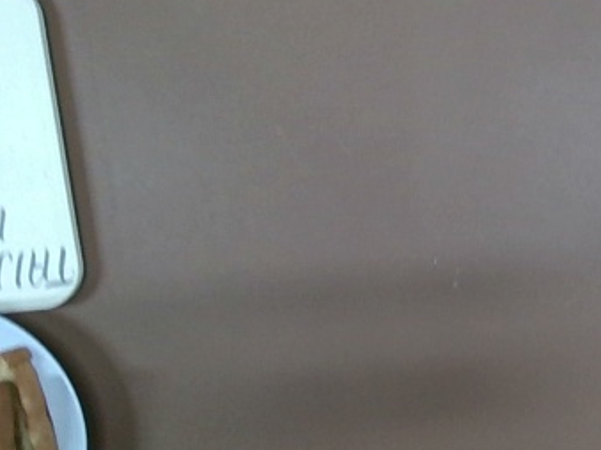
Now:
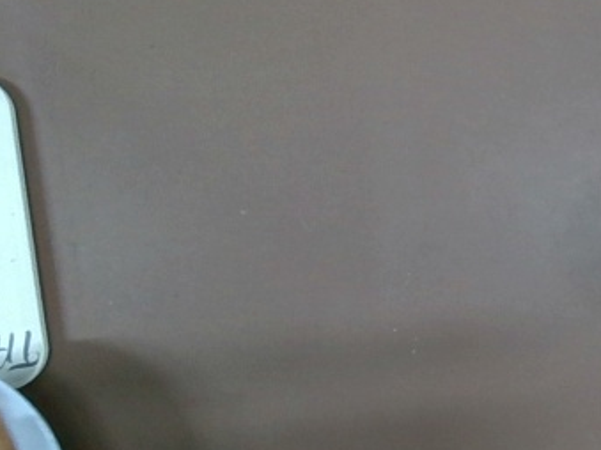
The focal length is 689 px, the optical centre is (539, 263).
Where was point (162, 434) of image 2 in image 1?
[197, 359]
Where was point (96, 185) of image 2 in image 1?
[127, 97]
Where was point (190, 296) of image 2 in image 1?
[224, 218]
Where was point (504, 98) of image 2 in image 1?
[560, 12]
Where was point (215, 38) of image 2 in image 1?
out of view
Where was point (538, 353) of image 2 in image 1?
[586, 290]
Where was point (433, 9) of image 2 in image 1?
out of view
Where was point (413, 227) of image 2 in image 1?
[458, 151]
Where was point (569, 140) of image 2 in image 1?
out of view
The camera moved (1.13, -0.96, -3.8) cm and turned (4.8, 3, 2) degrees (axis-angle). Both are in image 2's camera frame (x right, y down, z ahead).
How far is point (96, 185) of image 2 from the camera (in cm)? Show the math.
In image 1: (127, 97)
Lens distortion: small
With the camera's turn undone = (127, 97) rotated by (-4.8, -3, -2) degrees = (79, 168)
Parallax in x = 79 - 96 = -17 px
Pixels from centre = 79 - 539 = -460 px
Depth = (focal length * move right - pixels from centre * move ahead) / parallax = (689 * 1.13 - (-460) * (-3.8)) / (-17) = (778.57 - 1748) / (-17) = -969.43 / (-17) = 57.0 cm
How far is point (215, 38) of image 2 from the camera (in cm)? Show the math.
In image 1: out of view, so can't triangulate
Estimated depth: about 57.8 cm
